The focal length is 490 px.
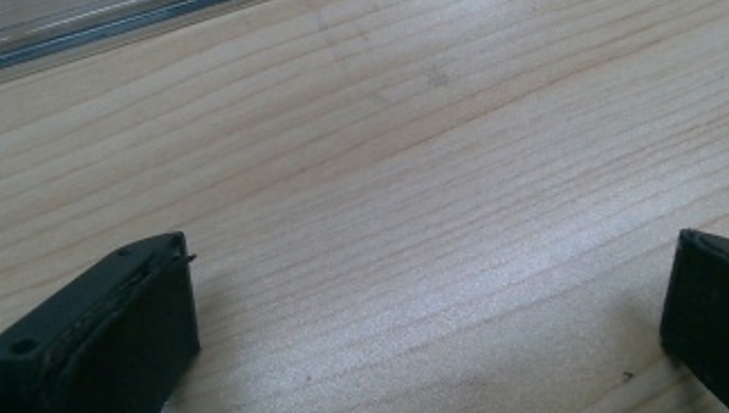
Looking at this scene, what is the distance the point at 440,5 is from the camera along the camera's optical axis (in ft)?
0.46

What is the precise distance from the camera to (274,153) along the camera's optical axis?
11.7cm

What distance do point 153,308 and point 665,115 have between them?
122 millimetres

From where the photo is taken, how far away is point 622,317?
9.6cm

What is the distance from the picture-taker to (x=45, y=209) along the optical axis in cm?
11.2

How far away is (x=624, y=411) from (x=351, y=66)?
100mm

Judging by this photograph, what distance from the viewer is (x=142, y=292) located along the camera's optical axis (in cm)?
7.1

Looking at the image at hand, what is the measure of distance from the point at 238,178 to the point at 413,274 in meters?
0.05

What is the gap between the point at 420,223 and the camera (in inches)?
4.24

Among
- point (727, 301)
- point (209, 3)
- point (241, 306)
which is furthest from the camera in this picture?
point (209, 3)

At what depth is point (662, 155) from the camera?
0.374ft

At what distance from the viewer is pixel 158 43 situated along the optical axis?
0.14 meters

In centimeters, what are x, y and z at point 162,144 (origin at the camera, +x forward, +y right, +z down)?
(11.9, -4.9, -1.5)

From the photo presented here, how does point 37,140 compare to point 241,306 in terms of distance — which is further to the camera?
point 37,140

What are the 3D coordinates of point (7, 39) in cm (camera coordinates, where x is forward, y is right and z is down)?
(13.6, -9.8, -4.6)

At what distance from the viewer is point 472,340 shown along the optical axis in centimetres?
9.5

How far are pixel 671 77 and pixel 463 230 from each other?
0.07 metres

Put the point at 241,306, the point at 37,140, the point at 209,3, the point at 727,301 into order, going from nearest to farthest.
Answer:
the point at 727,301 < the point at 241,306 < the point at 37,140 < the point at 209,3

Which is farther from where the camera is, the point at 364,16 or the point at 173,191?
the point at 364,16

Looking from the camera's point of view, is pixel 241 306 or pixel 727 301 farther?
pixel 241 306

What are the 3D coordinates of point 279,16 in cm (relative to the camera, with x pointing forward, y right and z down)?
(13.8, -2.4, -5.3)

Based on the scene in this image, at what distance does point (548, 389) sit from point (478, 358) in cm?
1.4

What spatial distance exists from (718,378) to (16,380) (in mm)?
95
